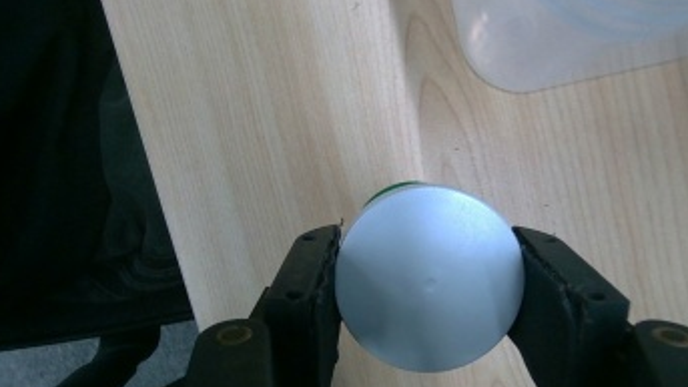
<question>How wide does the round silver-capped container measure?</question>
<answer>around 3.8 centimeters</answer>
<question>How far does the camera sit from the round silver-capped container?</question>
<answer>around 8.5 centimeters</answer>
